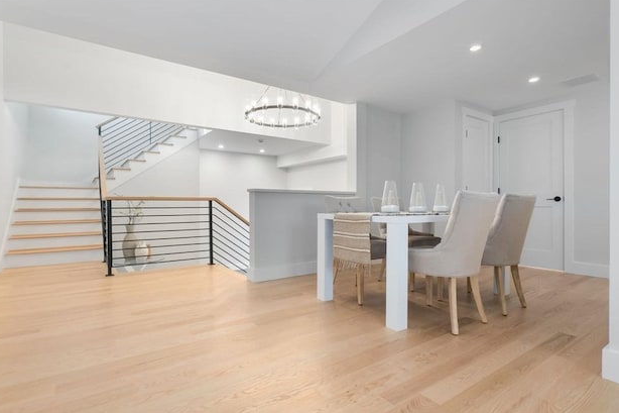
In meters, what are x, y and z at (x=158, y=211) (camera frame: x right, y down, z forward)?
(-2.97, 0.10, 6.13)

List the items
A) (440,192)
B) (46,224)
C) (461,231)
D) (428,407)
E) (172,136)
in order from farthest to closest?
(172,136), (46,224), (440,192), (461,231), (428,407)

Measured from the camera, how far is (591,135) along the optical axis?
366cm

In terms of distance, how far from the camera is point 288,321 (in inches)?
84.0

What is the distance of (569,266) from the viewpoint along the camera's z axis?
3.76 m

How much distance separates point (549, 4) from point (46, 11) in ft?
11.5

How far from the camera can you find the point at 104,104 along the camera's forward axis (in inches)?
170

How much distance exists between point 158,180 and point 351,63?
4.56 m

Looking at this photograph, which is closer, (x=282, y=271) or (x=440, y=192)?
(x=440, y=192)

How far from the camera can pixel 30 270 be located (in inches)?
147

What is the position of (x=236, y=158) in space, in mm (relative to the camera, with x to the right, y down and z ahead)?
(-1804, -1194, 7694)

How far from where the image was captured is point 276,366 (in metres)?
1.53

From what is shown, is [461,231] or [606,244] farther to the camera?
[606,244]

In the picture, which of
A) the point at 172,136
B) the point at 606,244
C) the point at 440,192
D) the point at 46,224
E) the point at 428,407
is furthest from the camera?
the point at 172,136

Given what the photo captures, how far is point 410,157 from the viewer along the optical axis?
14.8ft

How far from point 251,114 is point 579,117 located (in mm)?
4305

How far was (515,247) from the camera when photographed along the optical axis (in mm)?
2405

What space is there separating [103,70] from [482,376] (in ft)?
17.6

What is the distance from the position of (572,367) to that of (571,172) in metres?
3.18

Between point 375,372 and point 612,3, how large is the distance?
199cm

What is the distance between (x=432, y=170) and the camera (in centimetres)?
426

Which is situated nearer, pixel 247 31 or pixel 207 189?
pixel 247 31

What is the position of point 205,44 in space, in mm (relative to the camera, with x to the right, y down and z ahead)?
(-915, -1414, 2743)
